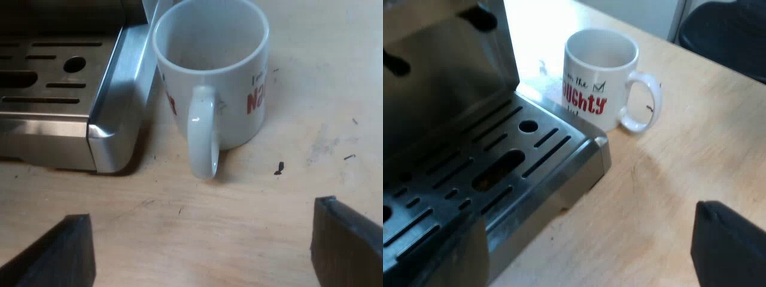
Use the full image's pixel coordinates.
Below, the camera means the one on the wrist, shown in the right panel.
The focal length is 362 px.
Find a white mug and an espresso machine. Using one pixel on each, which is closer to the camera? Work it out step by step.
White mug: pixel (589, 90), depth ≈ 38.2 cm
Espresso machine: pixel (503, 165), depth ≈ 32.4 cm
Compare the depths: 32.4 < 38.2
Answer: espresso machine
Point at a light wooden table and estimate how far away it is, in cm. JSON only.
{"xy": [688, 155], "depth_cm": 42.3}
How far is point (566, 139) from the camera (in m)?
0.343
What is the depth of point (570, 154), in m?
0.330
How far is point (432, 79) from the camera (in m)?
0.301
